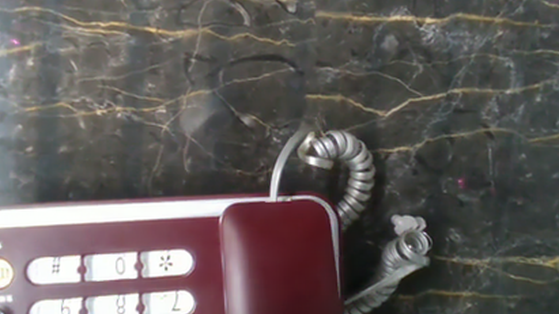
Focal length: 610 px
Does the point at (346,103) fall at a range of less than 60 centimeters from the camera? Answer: Yes.
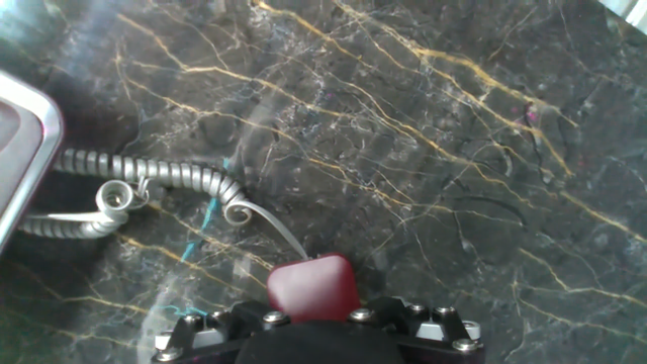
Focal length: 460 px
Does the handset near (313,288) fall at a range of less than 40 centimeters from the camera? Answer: Yes.
